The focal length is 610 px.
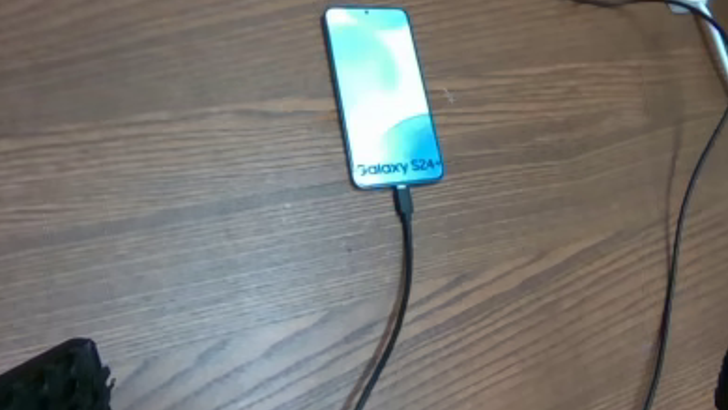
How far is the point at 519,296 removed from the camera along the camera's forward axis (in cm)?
47.3

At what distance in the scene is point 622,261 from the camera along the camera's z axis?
20.03 inches

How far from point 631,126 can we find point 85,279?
0.473 metres

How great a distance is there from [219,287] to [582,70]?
0.384 m

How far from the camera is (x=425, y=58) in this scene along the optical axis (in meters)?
0.516

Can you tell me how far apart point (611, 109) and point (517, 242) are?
177 millimetres

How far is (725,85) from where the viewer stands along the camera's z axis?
61.2 cm

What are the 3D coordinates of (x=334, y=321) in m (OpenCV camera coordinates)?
(-0.020, 0.079, 0.429)

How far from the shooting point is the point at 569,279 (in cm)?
49.0

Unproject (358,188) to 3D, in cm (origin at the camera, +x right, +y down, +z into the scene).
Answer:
(-0.3, -1.3, 46.2)

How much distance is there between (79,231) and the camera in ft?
1.318

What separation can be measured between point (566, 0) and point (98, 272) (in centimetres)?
48.1

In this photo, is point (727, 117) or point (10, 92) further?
point (727, 117)

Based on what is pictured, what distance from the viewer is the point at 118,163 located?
0.421 m

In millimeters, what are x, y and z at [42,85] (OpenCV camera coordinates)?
(-219, -82, 422)

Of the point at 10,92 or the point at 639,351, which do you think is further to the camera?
the point at 639,351

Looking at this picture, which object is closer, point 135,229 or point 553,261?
point 135,229

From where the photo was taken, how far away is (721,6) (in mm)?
651

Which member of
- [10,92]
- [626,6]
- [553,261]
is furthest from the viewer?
[626,6]

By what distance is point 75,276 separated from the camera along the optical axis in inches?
15.51

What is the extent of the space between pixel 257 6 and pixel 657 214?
1.290 ft

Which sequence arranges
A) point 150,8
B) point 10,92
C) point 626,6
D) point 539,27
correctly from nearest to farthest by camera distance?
point 10,92 < point 150,8 < point 539,27 < point 626,6

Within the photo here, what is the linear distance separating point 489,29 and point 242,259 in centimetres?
30.6
